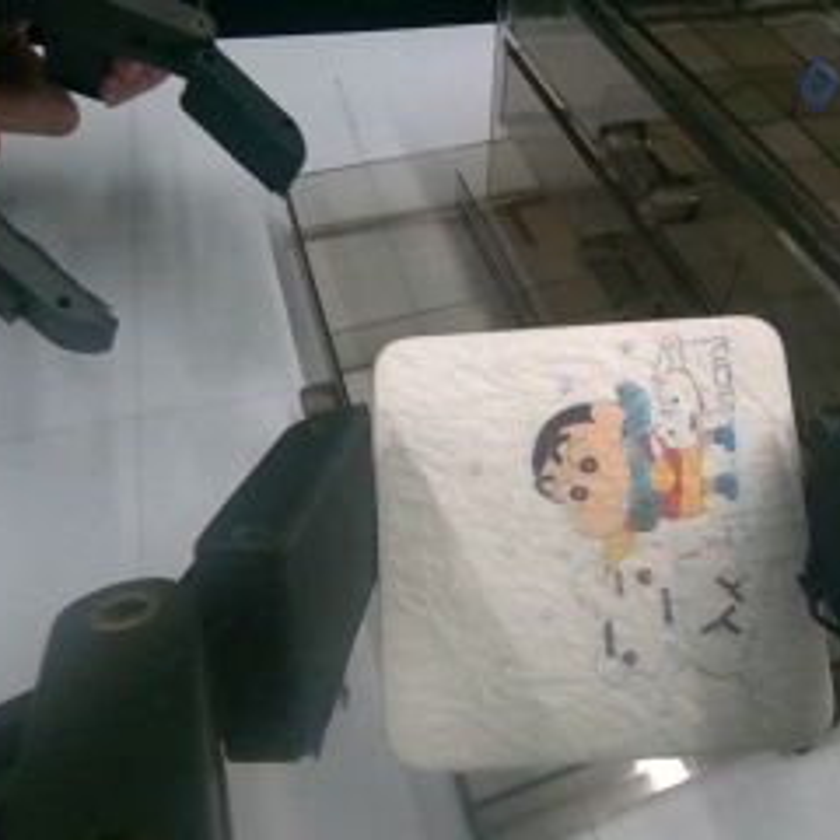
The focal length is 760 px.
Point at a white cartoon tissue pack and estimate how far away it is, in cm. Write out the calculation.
Pixel: (600, 631)
Edge pixels: (583, 326), (612, 756)
Size in the image = sqrt((612 - 583)**2 + (756 - 326)**2) = 431 px
Actual size ~ 4.8 cm
Distance = focal length * actual size / size in the image = 760 * 4.8 / 431 = 8.5 cm
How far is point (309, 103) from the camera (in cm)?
35.4
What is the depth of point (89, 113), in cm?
33.2
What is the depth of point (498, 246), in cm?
29.2
